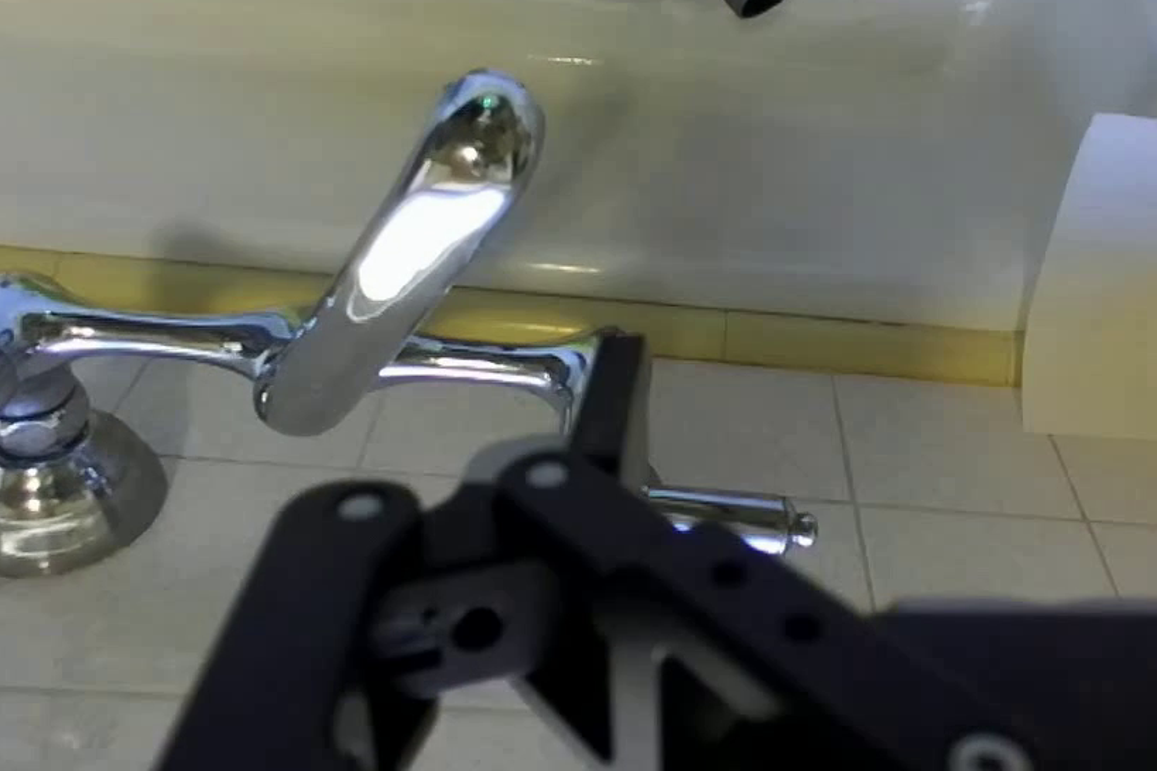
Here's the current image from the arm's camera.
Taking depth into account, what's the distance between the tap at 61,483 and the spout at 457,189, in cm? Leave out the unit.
23.7

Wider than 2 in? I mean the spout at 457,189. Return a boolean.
false

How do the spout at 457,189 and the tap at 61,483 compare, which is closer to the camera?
spout

